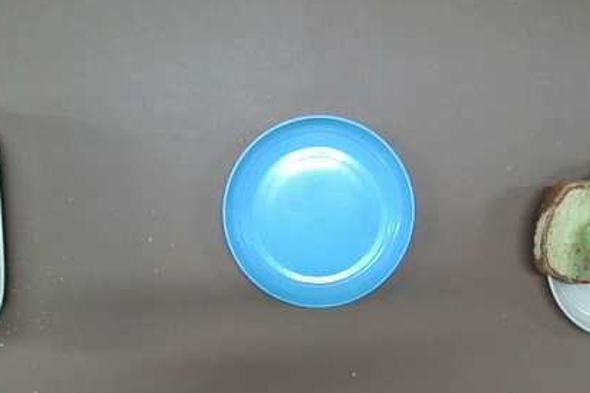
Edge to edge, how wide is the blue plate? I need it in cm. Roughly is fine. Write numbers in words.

Twenty centimetres.

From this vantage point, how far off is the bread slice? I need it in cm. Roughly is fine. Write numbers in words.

Fifty-seven centimetres.

